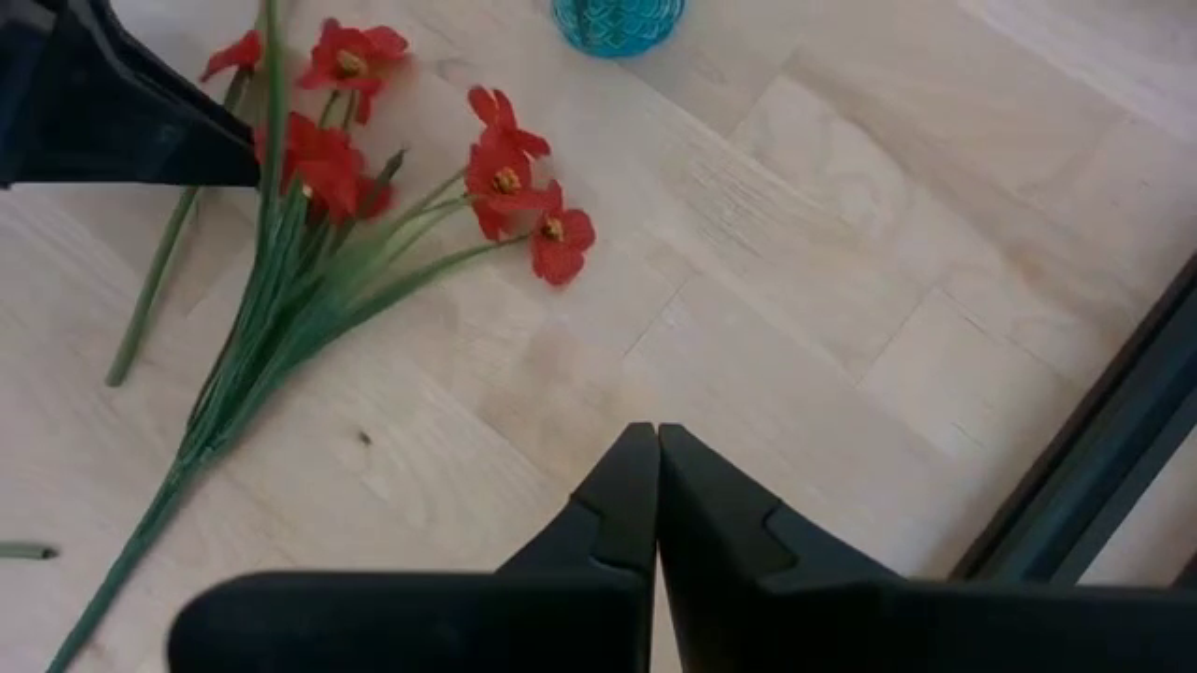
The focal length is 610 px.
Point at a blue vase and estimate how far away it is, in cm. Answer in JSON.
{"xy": [612, 28], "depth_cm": 21.9}
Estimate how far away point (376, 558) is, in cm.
22.6
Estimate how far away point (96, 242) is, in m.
0.26
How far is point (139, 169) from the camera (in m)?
0.20
